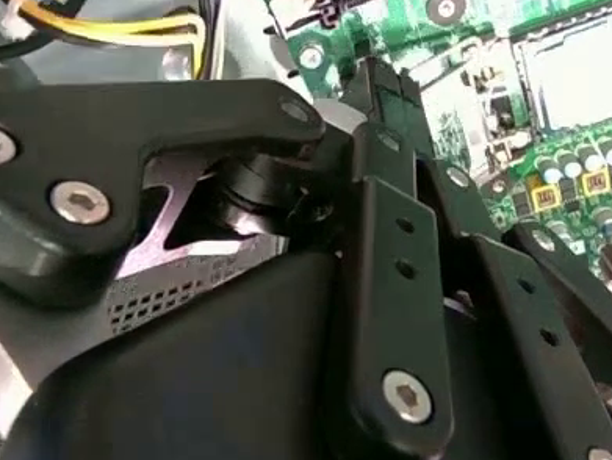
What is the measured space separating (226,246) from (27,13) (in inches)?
2.88

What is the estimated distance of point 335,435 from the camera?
66mm

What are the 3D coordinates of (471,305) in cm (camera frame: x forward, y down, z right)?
(10.3, 1.3, 2.8)

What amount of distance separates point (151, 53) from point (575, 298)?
154 mm

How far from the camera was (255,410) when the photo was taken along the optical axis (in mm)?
67

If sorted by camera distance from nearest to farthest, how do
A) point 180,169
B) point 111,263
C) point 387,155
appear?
point 111,263 → point 180,169 → point 387,155

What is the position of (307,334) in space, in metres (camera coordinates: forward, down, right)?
(0.080, 0.013, 0.000)

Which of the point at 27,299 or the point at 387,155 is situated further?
the point at 387,155

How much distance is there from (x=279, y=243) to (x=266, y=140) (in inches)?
0.80

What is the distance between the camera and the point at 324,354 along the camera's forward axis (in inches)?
3.06

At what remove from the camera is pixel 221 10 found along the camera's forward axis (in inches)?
6.89

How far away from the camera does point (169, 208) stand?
0.105 metres

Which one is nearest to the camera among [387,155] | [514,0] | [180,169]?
[180,169]

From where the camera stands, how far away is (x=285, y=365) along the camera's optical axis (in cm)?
7.4

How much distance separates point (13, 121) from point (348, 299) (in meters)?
0.049

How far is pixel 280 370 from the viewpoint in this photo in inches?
2.88

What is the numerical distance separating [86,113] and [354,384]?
5.4cm

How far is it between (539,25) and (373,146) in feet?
0.323

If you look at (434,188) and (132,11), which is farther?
(132,11)

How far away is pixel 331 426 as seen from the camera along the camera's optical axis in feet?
0.221

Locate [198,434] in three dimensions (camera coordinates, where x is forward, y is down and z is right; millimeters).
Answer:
(62, 20, -11)

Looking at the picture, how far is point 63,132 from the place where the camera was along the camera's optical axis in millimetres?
84

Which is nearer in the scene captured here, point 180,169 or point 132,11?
point 180,169
